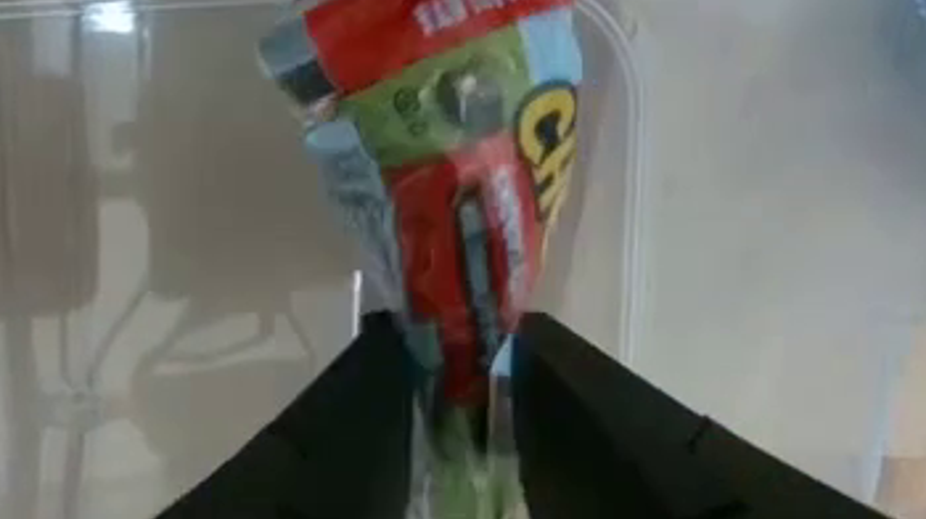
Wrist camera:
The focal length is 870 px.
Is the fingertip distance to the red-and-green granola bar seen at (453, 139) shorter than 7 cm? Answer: yes
